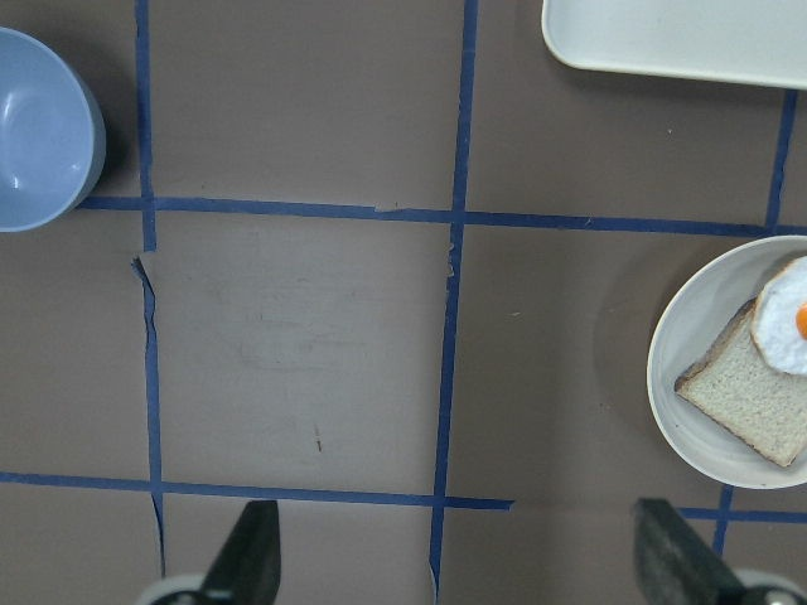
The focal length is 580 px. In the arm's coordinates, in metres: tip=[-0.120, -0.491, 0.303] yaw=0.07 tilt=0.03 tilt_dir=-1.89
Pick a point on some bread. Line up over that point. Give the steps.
Bread: at (754, 400)
Where the gripper would land: (429, 323)
Offset right in the picture ≈ 0.250 m
Offset up in the picture ≈ -0.060 m
Picture right, in the arm's axes = (cos(yaw), sin(yaw)) = (cos(0.07), sin(0.07)) = (0.998, 0.070)
Picture up, in the arm's axes = (-sin(yaw), cos(yaw)) = (-0.070, 0.998)
Move = offset right × picture right + offset up × picture up = 0.250 × (0.998, 0.070) + (-0.060) × (-0.070, 0.998) = (0.254, -0.042) m
New position = tip + move = (-0.120, -0.491) + (0.254, -0.042) = (0.134, -0.533) m
Length of the move = √(0.254² + (-0.042)²) = 0.257 m
Lined up to begin with (within 0.02 m)? 0.257 ≥ 0.02, so no
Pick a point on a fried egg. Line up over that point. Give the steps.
Fried egg: at (779, 311)
Where the gripper would land: (429, 323)
Offset right in the picture ≈ 0.259 m
Offset up in the picture ≈ 0.010 m
Picture right, in the arm's axes = (cos(yaw), sin(yaw)) = (cos(0.07), sin(0.07)) = (0.998, 0.070)
Picture up, in the arm's axes = (-sin(yaw), cos(yaw)) = (-0.070, 0.998)
Move = offset right × picture right + offset up × picture up = 0.259 × (0.998, 0.070) + 0.010 × (-0.070, 0.998) = (0.258, 0.028) m
New position = tip + move = (-0.120, -0.491) + (0.258, 0.028) = (0.138, -0.463) m
Length of the move = √(0.258² + 0.028²) = 0.260 m
Lined up to begin with (within 0.02 m)? 0.260 ≥ 0.02, so no
